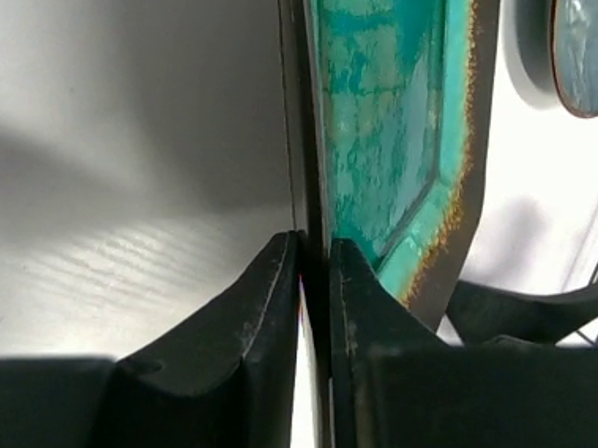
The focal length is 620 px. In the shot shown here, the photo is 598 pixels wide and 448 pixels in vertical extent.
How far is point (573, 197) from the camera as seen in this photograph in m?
0.483

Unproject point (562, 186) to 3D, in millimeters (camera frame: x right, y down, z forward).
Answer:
(201, -28, 455)

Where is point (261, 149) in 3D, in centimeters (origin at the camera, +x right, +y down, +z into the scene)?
(-1.4, -2.8, 22.6)

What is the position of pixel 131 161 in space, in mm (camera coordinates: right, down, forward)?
(-51, -19, 191)

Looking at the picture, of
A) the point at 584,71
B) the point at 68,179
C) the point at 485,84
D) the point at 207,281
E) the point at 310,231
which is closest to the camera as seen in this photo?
the point at 310,231

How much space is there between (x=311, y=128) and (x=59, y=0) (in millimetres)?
79

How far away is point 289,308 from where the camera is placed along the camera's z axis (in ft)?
0.413

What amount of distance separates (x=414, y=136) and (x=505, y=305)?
0.172 meters

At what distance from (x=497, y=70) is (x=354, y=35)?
0.152 meters

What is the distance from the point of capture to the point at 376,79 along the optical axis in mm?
208

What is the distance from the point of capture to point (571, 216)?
499mm

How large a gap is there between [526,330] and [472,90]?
0.576 feet

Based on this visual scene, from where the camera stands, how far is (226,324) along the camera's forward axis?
0.301 ft

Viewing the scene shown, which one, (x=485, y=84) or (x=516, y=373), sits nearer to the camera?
(x=516, y=373)

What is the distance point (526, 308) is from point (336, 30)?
248 millimetres

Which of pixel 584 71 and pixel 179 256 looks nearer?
pixel 179 256

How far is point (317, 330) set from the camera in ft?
0.435

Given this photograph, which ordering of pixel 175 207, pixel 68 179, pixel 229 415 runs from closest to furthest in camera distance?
pixel 229 415
pixel 68 179
pixel 175 207

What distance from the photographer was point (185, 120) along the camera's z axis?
0.198 m

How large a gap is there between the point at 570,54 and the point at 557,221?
0.179 m

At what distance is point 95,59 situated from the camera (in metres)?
0.168

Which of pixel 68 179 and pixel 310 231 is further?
pixel 68 179

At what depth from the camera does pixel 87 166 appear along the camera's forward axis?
0.597 ft
